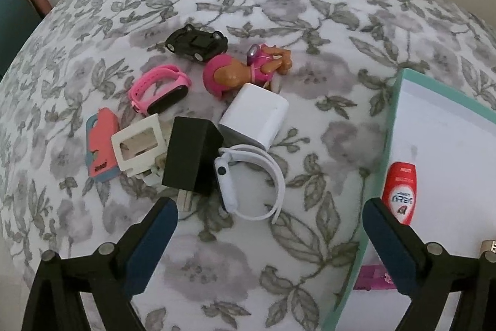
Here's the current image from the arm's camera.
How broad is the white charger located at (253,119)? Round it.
4 centimeters

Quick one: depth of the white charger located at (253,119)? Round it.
18 centimeters

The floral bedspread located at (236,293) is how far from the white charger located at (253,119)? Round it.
14 centimeters

